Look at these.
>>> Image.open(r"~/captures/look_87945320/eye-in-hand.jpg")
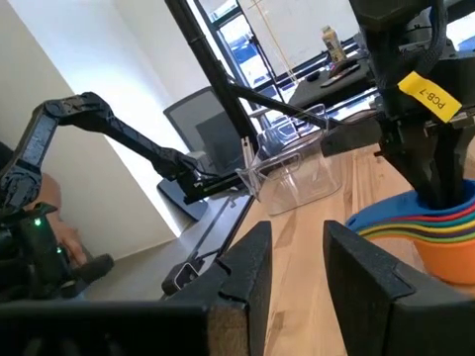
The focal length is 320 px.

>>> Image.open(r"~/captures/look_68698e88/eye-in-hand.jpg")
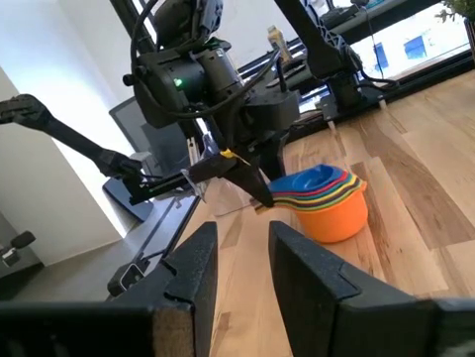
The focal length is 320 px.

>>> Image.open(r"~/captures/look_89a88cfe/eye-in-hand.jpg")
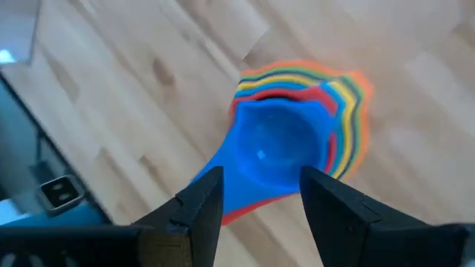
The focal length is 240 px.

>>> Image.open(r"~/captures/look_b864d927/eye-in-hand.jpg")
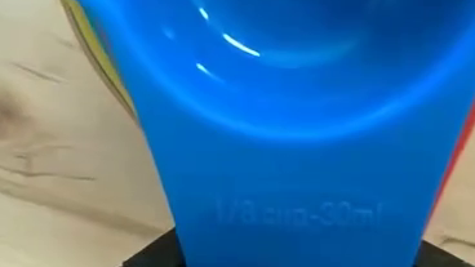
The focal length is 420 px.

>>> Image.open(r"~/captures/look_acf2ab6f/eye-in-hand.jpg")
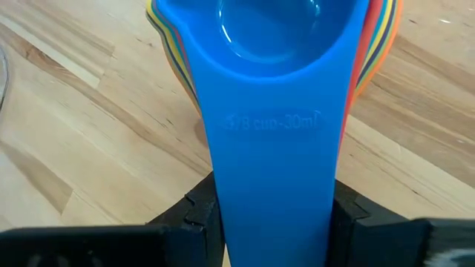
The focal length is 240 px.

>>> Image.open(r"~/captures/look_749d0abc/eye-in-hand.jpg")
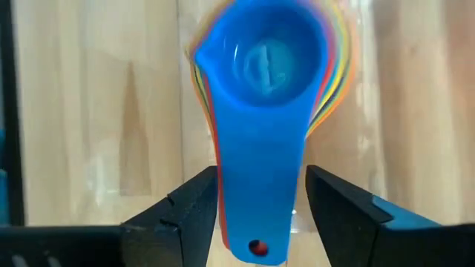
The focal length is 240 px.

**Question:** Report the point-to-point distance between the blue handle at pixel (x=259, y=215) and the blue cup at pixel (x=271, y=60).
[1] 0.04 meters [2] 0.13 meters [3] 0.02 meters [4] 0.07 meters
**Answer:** [4] 0.07 meters

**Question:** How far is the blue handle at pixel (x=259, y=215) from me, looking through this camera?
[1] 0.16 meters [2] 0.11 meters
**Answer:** [2] 0.11 meters

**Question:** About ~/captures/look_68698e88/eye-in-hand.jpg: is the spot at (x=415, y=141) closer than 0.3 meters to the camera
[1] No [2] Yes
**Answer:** [1] No

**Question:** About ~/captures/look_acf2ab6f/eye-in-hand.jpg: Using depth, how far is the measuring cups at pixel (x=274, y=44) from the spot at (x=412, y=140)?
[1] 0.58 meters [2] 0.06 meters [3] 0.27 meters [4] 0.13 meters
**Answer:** [4] 0.13 meters

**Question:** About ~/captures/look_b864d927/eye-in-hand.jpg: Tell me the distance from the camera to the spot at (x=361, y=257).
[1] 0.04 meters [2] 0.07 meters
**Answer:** [2] 0.07 meters

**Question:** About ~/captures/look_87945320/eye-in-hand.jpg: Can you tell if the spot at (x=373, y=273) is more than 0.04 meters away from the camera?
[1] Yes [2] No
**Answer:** [1] Yes

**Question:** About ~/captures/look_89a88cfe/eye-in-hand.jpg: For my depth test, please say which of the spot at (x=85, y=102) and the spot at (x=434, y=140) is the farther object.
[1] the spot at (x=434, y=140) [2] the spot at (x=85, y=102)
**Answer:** [2] the spot at (x=85, y=102)

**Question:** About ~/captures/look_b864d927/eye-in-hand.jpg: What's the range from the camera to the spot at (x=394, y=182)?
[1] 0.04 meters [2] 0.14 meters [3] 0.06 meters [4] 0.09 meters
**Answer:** [3] 0.06 meters

